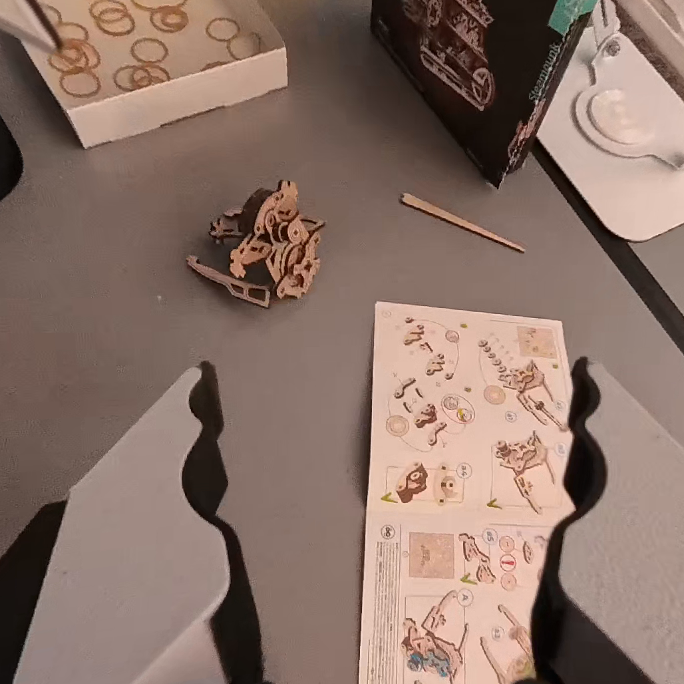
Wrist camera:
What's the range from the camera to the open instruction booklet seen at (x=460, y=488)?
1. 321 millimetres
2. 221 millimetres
1. 321 millimetres
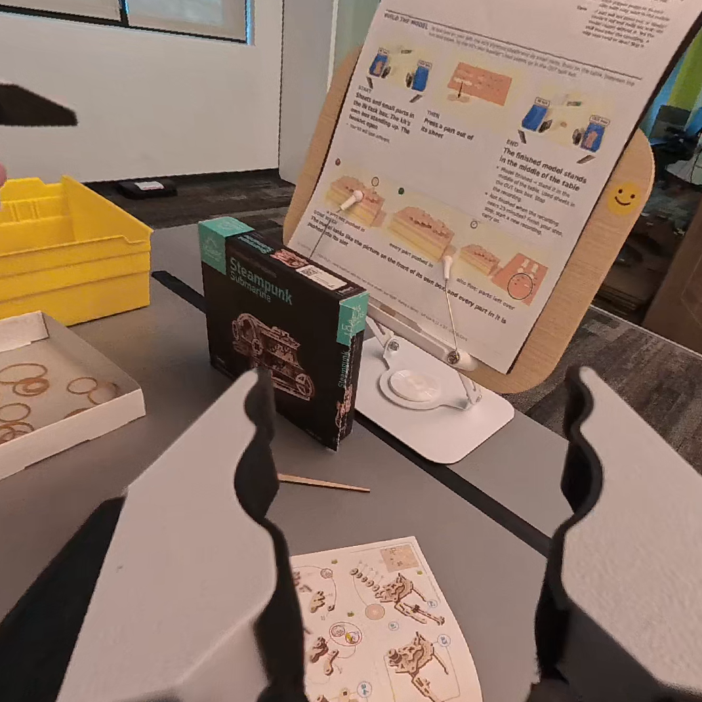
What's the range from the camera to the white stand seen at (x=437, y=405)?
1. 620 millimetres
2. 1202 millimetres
1. 620 millimetres
